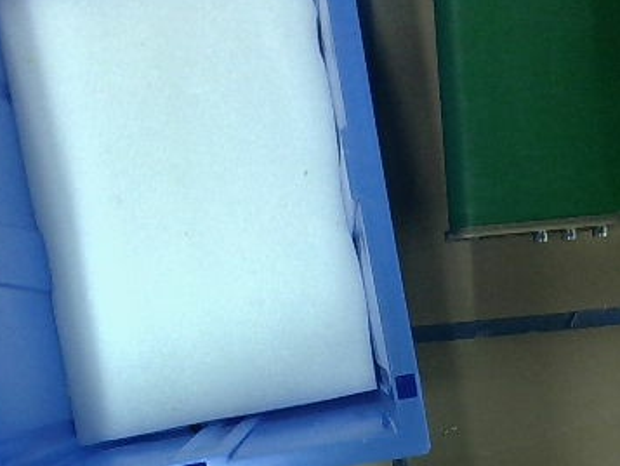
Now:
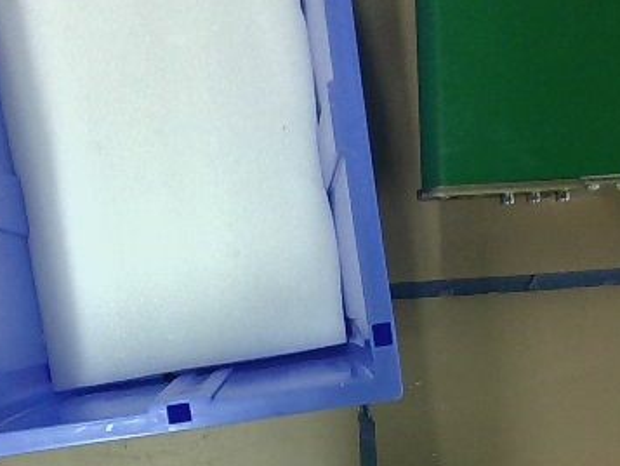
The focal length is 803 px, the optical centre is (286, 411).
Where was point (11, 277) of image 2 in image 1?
[32, 334]
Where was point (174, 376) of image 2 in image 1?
[200, 428]
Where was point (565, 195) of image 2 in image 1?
[602, 230]
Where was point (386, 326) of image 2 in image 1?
[410, 377]
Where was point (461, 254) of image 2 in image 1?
[495, 294]
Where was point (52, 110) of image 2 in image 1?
[72, 164]
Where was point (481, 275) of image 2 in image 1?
[518, 314]
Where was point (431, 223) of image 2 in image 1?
[463, 262]
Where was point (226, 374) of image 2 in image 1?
[252, 425]
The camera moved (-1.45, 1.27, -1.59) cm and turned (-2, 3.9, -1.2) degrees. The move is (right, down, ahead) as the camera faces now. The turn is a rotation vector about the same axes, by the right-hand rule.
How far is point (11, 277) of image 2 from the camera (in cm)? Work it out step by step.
Same point in image 1: (32, 334)
Lens distortion: small
With the camera's turn undone = (32, 334) rotated by (2, -3.9, 1.2) degrees = (-29, 297)
Disparity in x = -29 − 11 = -40 px
Pixels from centre = -29 − 286 = -315 px
Depth = (focal length × move right − pixels from centre × move ahead) / disparity = (803 × (-1.45) − (-315) × (-1.59)) / (-40) = (-1164.35 − 500.85) / (-40) = -1665.2 / (-40) = 41.6 cm
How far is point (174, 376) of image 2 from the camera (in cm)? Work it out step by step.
Same point in image 1: (200, 428)
Lens distortion: small
With the camera's turn undone = (200, 428) rotated by (2, -3.9, 1.2) degrees = (144, 398)
Disparity in x = 144 − 174 = -30 px
Pixels from centre = 144 − 286 = -142 px
Depth = (focal length × move right − pixels from centre × move ahead) / disparity = (803 × (-1.45) − (-142) × (-1.59)) / (-30) = (-1164.35 − 225.78) / (-30) = -1390.13 / (-30) = 46.3 cm
